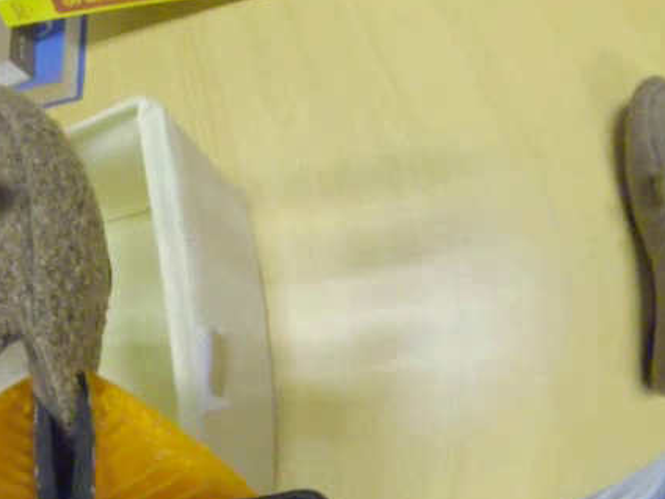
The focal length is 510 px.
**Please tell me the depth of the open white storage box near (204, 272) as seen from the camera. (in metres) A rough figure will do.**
0.21 m

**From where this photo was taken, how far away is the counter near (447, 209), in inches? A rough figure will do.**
14 in

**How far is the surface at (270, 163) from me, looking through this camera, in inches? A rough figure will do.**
14 in

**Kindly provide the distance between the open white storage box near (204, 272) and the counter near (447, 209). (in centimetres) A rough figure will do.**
20 cm

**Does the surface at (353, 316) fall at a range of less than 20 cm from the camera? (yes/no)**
no

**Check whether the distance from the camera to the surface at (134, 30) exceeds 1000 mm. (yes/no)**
no

